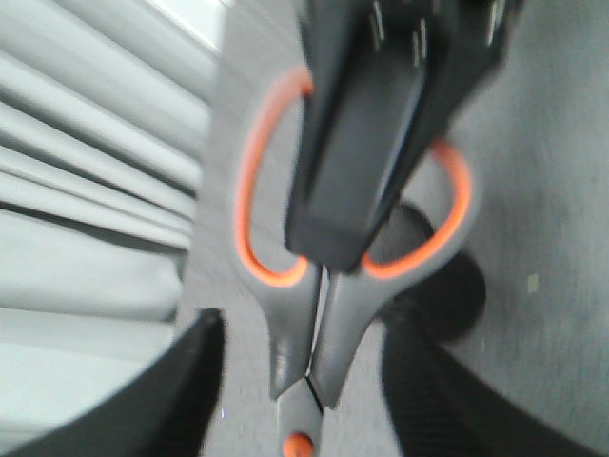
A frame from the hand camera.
[request] Is the separation between the surface at (521, 211) and the camera under 700 mm? Answer in JSON.
[reply] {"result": true}
[request] How far does the camera sit from the surface at (402, 305) in mm? Answer in JSON.
[reply] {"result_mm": 364}
[request] How far does the surface at (281, 99) lie from the point of view of this shot in mm? Answer in JSON.
[reply] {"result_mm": 164}
[request] what depth is the surface at (565, 135) at
Use mm. Answer in JSON.
[reply] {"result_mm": 383}
[request] For the log: distance between the surface at (538, 28) and the surface at (281, 99) in mm? Answer in JSON.
[reply] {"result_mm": 377}
